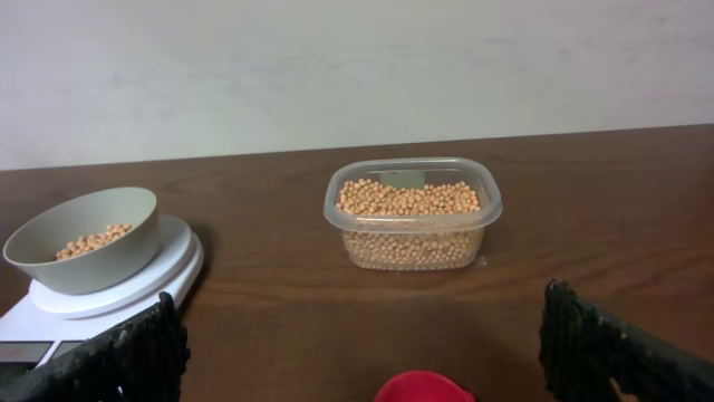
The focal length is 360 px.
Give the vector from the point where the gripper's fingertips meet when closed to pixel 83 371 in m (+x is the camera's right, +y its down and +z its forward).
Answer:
(-0.050, -0.003, -0.029)

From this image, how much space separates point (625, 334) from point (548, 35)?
575 millimetres

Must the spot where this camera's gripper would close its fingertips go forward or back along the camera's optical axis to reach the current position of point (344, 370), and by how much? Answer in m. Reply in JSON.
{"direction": "forward", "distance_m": 0.174}

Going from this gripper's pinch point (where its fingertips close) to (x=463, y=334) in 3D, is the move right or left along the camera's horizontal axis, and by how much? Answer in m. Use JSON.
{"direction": "right", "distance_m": 0.087}

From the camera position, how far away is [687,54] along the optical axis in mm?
527

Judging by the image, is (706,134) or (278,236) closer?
(278,236)

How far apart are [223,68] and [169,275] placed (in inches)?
14.34

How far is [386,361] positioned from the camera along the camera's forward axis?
0.272m

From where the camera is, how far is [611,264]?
0.334 m

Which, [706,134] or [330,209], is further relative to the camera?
[706,134]

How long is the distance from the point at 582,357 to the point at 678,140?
0.647 meters

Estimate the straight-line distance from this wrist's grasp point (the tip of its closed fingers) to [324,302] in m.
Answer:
0.243

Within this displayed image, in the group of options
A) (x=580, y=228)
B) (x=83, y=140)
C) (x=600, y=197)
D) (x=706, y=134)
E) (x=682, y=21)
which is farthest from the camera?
(x=83, y=140)

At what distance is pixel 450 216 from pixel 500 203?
0.045 meters

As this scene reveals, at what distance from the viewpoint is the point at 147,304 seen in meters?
0.314

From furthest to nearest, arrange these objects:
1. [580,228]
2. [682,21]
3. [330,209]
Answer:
[682,21] → [580,228] → [330,209]

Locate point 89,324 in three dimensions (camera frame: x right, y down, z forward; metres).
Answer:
(-0.221, 0.105, 0.300)

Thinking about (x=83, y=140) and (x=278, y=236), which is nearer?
(x=278, y=236)

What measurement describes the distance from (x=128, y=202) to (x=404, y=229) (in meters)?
0.284

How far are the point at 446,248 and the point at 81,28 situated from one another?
2.049ft

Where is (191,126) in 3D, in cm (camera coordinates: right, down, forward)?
(-27.8, -12.4, 61.9)

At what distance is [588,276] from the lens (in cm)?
32.3

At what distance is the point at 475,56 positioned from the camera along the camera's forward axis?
0.541 metres

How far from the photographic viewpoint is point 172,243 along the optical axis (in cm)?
36.3

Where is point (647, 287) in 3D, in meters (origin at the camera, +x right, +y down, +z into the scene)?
(0.251, 0.075, 0.305)

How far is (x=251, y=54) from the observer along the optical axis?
553mm

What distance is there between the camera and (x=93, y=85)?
590 millimetres
